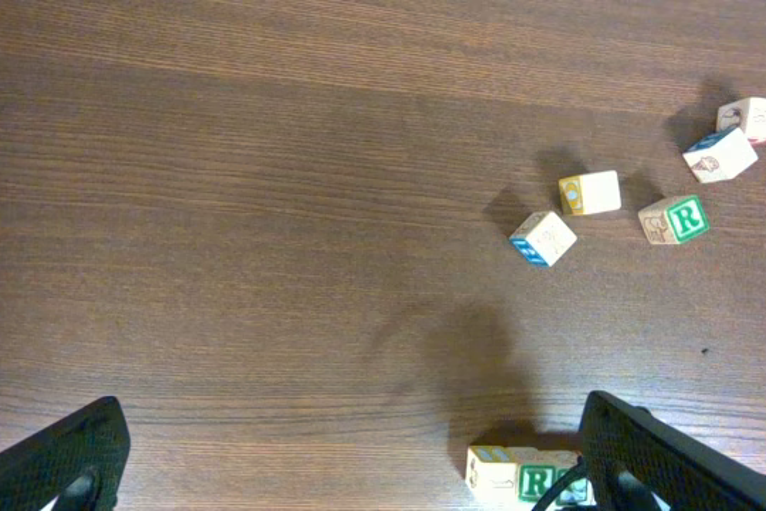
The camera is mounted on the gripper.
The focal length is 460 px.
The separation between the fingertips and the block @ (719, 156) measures 0.408 m.
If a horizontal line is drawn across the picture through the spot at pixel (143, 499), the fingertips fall above it.
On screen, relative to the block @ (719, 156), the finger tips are lower.
